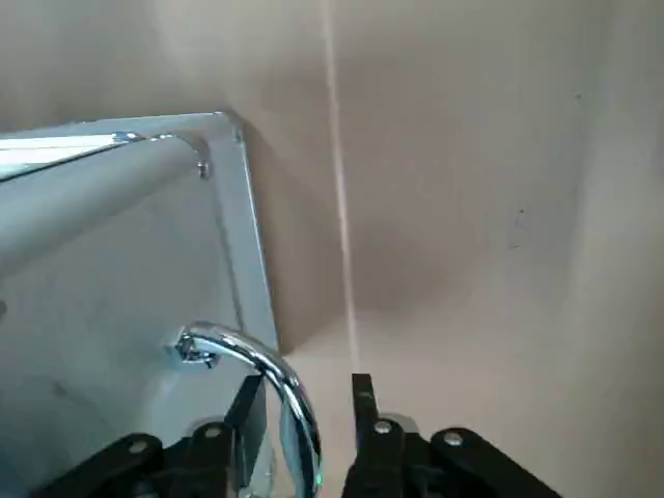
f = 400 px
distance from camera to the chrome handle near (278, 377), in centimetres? 15.4 cm
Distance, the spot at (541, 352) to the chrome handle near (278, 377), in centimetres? 26.3 cm
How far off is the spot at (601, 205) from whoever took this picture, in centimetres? 27.1 cm
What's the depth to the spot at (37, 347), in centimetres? 10.3 cm
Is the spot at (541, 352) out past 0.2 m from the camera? Yes
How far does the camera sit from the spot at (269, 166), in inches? 12.8 in
